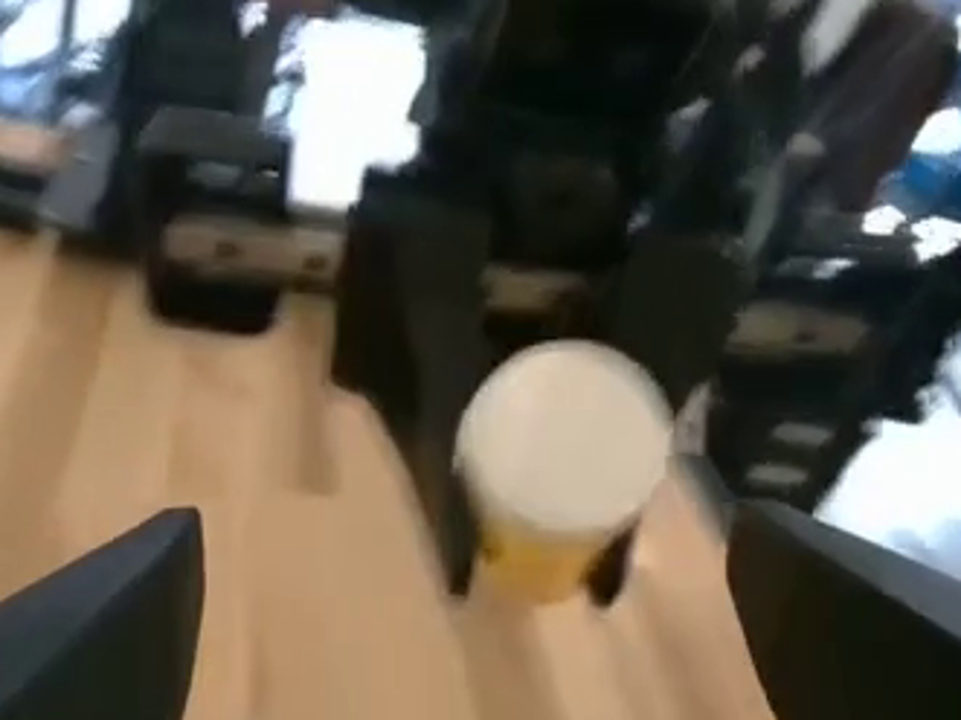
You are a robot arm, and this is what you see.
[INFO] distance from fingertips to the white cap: 2 centimetres
